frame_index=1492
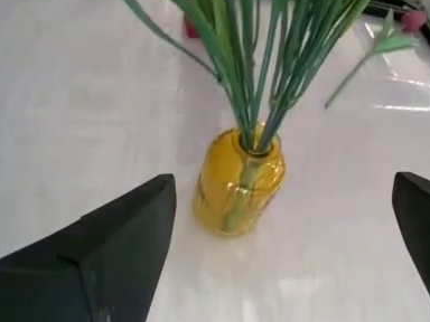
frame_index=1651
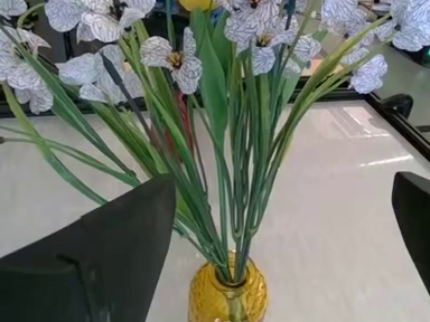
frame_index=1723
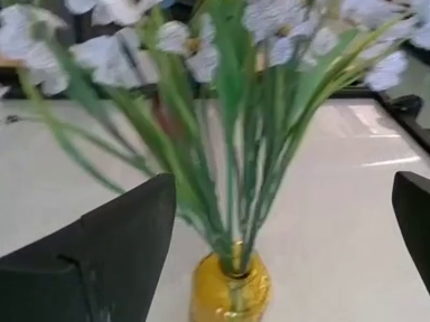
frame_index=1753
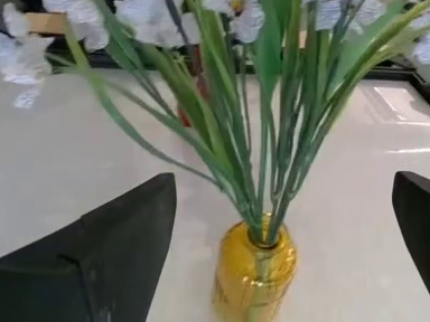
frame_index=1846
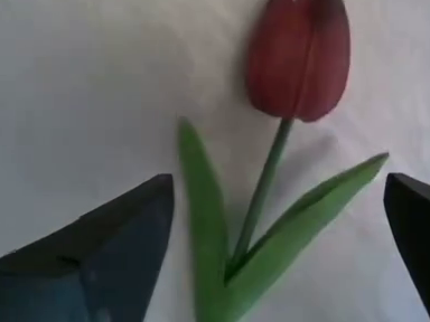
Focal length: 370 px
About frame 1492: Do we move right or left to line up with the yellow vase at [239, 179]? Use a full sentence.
To bring the tool in line with the yellow vase at [239, 179], nudge it left.
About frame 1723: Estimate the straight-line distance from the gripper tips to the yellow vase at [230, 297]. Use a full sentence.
The yellow vase at [230, 297] sits 0.182 m from the gripper's fingertips.
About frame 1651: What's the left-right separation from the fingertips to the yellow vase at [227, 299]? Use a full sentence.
The arm's lateral step to align the jaws with the yellow vase at [227, 299] is 0.025 m to the left.
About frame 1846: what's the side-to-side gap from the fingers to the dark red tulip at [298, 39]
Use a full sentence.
The side-to-side move that centers the gripper on the dark red tulip at [298, 39] is 0.009 m to the right.
